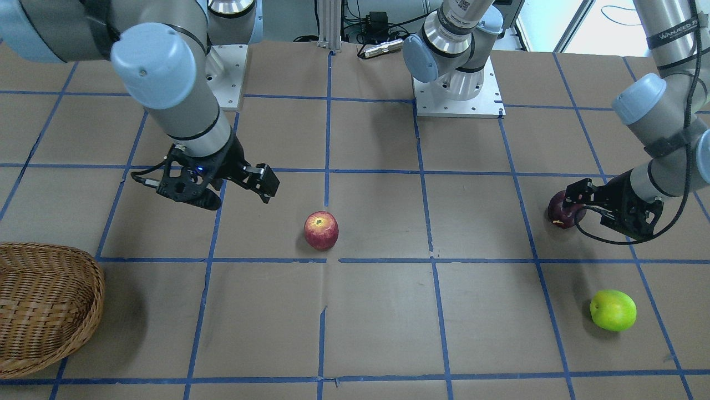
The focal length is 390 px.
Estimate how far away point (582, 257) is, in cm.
88.2
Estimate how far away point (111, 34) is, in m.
0.442
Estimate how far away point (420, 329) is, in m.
0.789
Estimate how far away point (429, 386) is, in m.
0.736
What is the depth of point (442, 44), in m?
0.857
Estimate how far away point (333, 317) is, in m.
0.792
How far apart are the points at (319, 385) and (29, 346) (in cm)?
54.3
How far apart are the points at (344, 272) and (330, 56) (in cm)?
68.1
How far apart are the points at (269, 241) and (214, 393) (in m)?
0.314
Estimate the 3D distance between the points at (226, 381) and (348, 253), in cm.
34.4
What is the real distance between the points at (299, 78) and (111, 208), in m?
0.598
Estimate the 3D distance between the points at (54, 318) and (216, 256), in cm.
31.2
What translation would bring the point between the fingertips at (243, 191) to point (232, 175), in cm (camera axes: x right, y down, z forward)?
0.9, -2.1, -9.0
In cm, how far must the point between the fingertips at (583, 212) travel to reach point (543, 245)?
11.3
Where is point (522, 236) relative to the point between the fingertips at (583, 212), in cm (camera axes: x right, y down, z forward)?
-10.7, 5.8, 6.0
